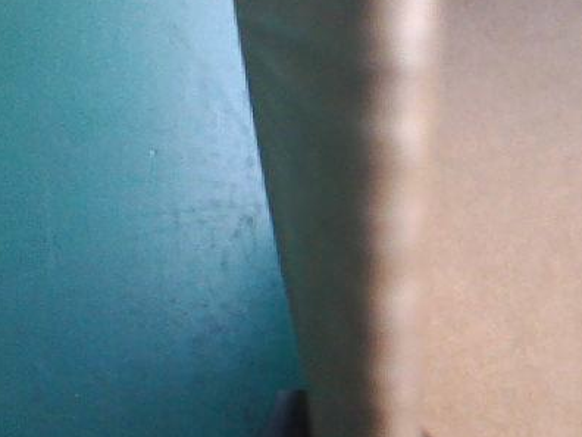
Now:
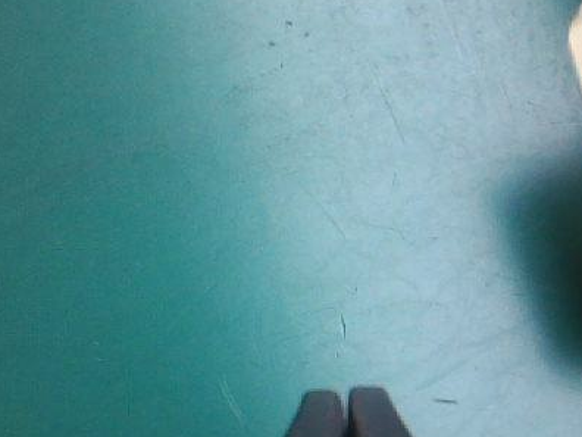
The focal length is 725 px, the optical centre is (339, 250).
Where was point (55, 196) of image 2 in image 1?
out of view
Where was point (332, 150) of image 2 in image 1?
out of view
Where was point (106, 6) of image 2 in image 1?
out of view
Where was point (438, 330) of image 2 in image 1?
out of view
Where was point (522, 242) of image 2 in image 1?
out of view
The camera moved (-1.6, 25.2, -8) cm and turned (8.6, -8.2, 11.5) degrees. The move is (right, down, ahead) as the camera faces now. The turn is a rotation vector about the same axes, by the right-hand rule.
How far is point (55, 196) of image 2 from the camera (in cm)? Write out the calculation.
Match in image 1: out of view, so can't triangulate
Depth: about 31.6 cm
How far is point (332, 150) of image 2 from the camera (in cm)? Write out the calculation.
Match in image 1: out of view, so can't triangulate
Depth: about 32.1 cm
